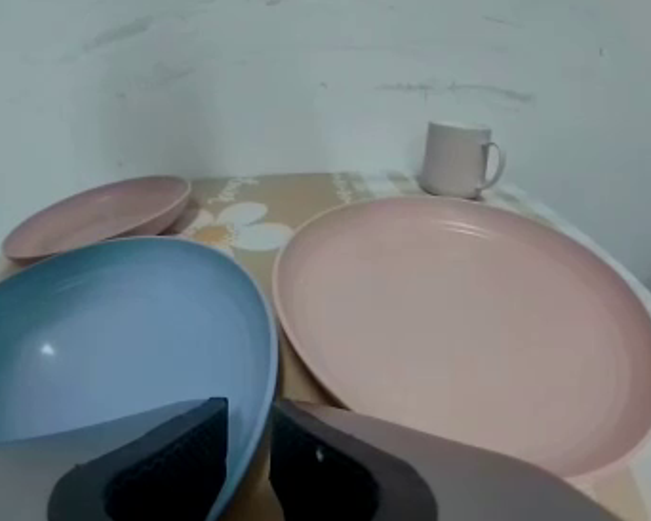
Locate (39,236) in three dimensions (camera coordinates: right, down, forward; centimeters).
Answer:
(-37.1, -3.3, 25.8)

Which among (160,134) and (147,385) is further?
(160,134)

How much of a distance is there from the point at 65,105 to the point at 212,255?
551mm

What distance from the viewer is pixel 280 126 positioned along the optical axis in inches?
17.20

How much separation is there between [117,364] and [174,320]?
45 millimetres

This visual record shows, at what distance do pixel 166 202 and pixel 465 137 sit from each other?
38.3 centimetres

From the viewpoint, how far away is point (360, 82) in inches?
16.19

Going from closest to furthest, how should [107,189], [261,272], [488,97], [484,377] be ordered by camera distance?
[484,377] < [261,272] < [107,189] < [488,97]

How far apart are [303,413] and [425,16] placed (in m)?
0.523

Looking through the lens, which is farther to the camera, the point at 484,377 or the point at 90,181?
the point at 90,181

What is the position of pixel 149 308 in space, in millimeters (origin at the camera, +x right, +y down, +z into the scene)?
(-115, 33, 166)

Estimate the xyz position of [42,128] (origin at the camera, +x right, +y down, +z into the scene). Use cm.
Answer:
(-56.5, -28.8, 37.8)

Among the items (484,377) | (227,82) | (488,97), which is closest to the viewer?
(484,377)

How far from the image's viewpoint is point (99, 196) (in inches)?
13.63

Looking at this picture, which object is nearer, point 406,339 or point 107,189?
point 406,339

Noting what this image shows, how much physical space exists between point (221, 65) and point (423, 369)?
1.567ft

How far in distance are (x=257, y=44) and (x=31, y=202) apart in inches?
25.27

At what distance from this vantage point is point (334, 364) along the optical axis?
0.512 ft

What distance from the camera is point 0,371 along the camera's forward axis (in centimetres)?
10.5

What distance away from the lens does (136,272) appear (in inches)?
7.05

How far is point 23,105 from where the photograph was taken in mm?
344

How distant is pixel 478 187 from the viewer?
36.7 cm

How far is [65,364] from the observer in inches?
5.01
